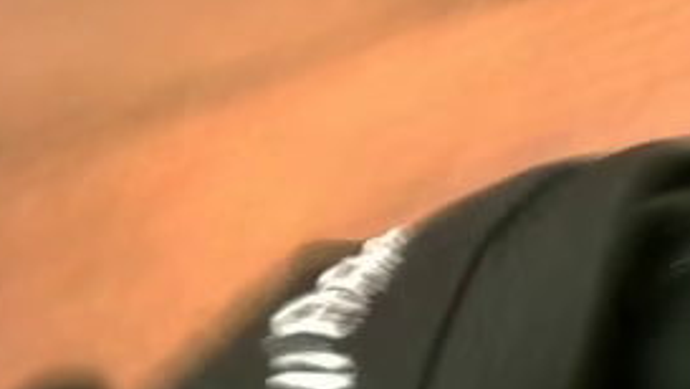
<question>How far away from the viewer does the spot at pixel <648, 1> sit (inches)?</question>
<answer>around 11.6 in</answer>
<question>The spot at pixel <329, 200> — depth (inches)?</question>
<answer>around 13.0 in</answer>
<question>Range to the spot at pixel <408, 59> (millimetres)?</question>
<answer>around 336 mm</answer>
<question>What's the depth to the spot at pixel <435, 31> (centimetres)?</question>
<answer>around 33.4 cm</answer>
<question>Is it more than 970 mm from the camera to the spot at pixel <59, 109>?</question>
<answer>no</answer>
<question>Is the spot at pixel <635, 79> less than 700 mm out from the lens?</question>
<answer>yes</answer>
